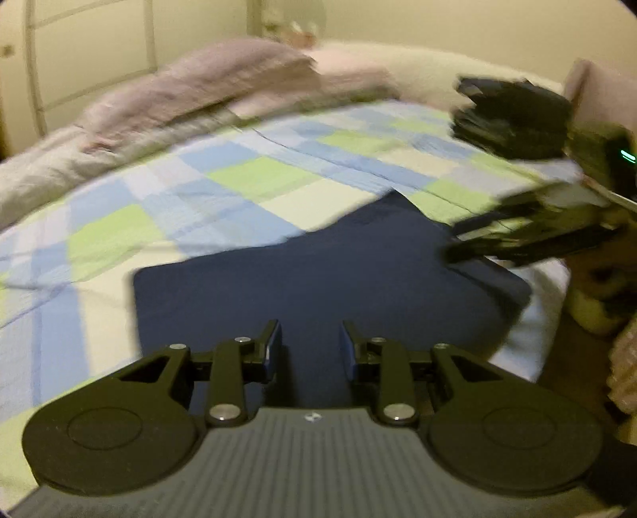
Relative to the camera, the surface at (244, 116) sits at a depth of 76.3 cm.
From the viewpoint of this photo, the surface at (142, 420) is 5.1 cm away.
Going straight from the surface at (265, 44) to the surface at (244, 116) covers 26.6 cm.
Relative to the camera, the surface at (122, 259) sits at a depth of 32.0 cm.
